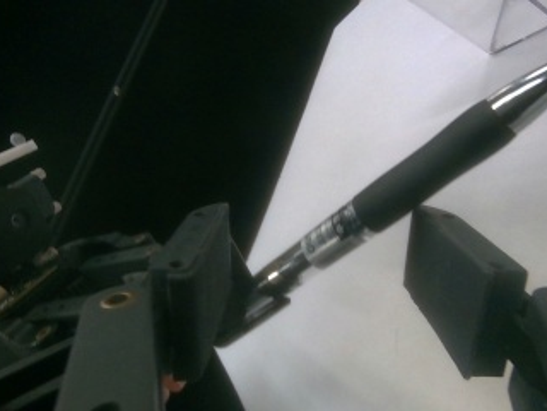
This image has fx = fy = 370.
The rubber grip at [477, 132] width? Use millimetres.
10

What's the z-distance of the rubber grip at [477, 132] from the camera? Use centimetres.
7.8

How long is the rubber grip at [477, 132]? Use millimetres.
38

